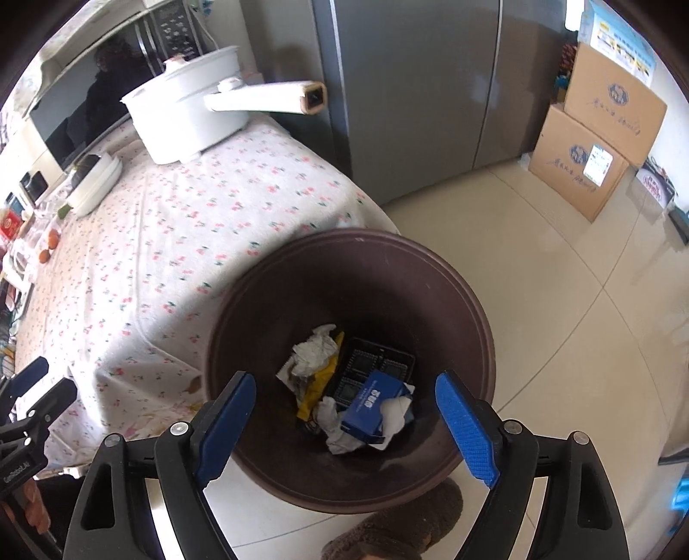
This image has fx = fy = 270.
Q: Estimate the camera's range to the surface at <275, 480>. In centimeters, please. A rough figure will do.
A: 17 centimeters
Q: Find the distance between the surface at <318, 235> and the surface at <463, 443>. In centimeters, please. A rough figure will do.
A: 22 centimeters
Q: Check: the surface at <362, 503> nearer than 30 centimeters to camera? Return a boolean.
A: true
